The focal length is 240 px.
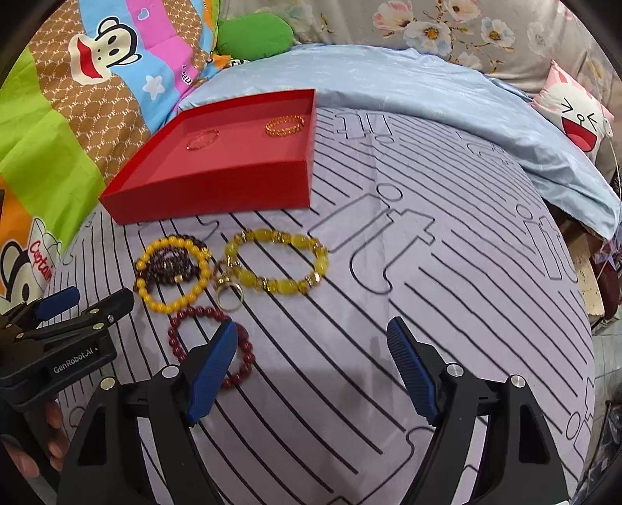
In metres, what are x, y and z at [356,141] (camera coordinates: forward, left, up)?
(0.281, -0.058, 0.155)

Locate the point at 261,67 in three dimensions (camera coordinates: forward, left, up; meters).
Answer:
(0.540, 0.153, 0.584)

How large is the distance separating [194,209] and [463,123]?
0.44 metres

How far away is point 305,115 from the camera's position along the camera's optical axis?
0.34 metres

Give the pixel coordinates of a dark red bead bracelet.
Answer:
(243, 368)

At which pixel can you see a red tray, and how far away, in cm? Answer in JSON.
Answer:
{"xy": [218, 190], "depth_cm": 19.0}

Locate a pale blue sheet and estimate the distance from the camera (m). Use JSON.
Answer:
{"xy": [427, 89], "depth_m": 0.370}

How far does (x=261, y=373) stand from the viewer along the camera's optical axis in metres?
0.13

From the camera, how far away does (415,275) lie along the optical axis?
0.542ft

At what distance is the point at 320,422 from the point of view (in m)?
0.12

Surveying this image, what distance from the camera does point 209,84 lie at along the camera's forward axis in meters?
0.47

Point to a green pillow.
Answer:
(253, 37)

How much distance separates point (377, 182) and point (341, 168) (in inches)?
1.70

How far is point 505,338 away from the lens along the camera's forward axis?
12.8 cm

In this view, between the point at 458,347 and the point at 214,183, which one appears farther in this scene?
the point at 214,183

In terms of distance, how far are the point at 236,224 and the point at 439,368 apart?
190mm

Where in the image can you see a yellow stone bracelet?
(280, 285)

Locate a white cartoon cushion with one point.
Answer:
[575, 113]

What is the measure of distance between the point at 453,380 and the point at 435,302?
96 mm

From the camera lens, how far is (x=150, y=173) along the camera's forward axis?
0.28 meters

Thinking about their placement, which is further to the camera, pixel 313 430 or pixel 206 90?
pixel 206 90

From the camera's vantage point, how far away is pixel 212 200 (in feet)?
0.66

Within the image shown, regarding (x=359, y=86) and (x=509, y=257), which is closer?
(x=509, y=257)
